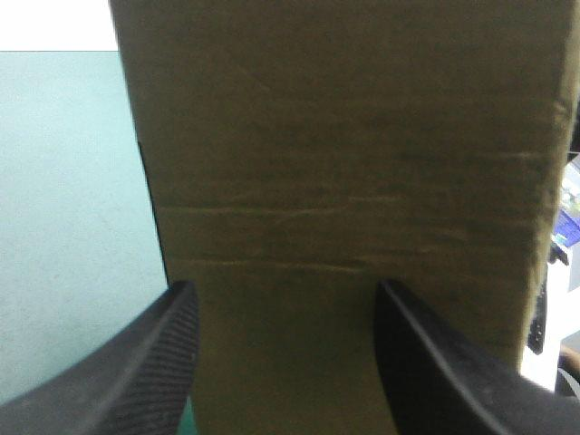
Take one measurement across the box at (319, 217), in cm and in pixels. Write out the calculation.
True span ≈ 10.4 cm
Edges: (157, 217), (553, 217)
Span in the image = 553 - 157 = 396 px
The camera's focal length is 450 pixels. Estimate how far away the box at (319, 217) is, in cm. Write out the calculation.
Depth = focal length * true span / span in the image = 450 * 10.4 / 396 = 11.8 cm
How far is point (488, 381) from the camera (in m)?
0.07
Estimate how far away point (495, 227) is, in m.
0.11
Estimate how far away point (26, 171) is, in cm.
47.2
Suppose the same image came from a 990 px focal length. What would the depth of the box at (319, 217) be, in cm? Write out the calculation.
Depth = focal length * true span / span in the image = 990 * 10.4 / 396 = 26.0 cm
